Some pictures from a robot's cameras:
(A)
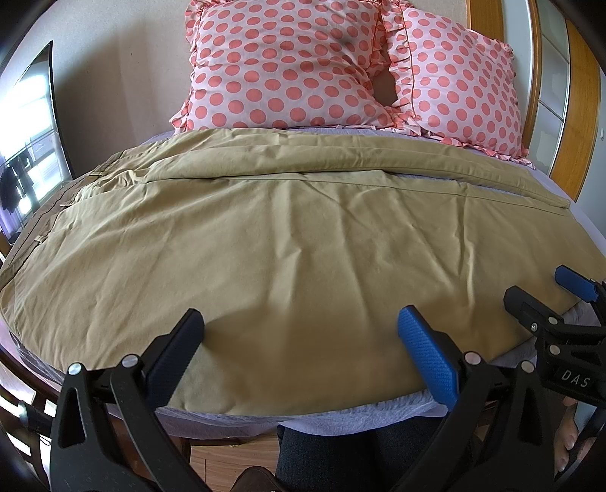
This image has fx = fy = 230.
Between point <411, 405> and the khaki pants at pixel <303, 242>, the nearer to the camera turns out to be point <411, 405>.
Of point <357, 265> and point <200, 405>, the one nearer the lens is point <200, 405>.
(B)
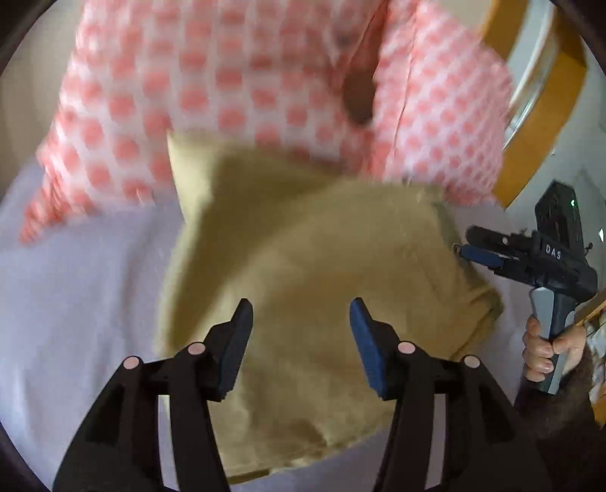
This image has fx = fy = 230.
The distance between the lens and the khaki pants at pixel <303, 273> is 17.5cm.
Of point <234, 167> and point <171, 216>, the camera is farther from point <171, 216>.
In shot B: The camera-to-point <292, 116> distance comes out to 22.9cm.
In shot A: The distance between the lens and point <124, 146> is 55.5cm.
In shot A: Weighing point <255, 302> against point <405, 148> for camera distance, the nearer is point <255, 302>.
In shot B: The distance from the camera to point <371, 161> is 33.6cm.
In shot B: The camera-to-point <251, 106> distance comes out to 20.3cm.
